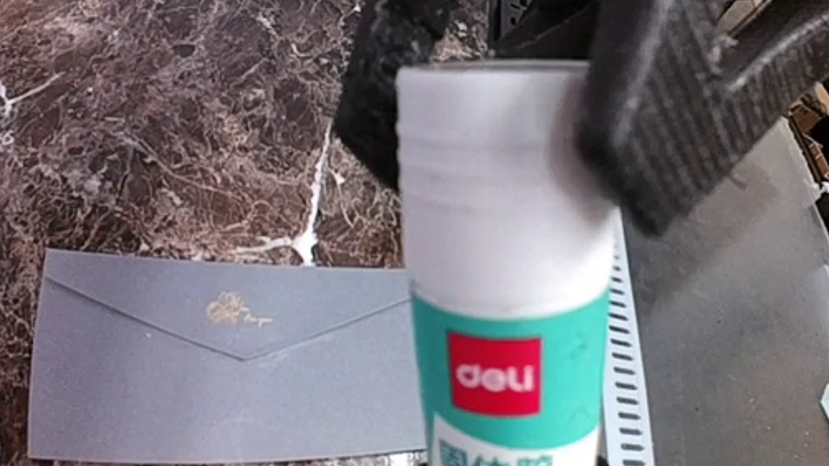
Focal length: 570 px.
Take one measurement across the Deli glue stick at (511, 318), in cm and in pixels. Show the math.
True size ≈ 1.9 cm
Edge pixels: (414, 324), (606, 314)
Apparent size = √((606 - 414)² + (324 - 314)²) = 192 px
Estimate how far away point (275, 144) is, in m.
0.350
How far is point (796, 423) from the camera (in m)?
0.410
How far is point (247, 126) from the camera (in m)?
0.347
